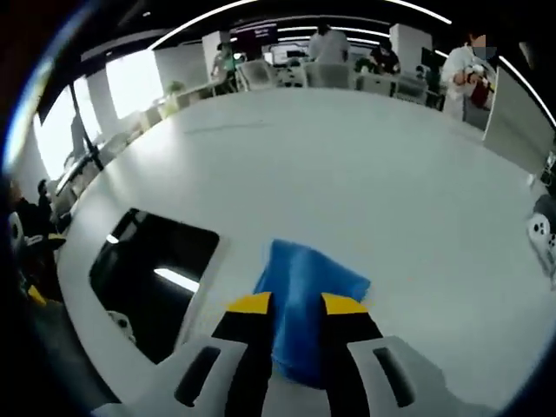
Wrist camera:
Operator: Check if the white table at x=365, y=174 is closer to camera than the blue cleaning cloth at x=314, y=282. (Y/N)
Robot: N
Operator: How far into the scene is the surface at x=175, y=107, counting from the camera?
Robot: 276.4 centimeters
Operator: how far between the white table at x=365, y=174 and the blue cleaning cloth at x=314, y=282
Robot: 18.5 centimeters
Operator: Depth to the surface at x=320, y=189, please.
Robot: 22.9 centimeters
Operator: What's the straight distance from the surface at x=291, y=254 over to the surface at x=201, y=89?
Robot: 449.8 centimeters
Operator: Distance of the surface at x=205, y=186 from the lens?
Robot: 25.7 centimeters
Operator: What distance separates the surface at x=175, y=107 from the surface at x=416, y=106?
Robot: 399.5 centimeters
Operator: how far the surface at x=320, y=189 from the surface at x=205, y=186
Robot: 16.9 centimeters
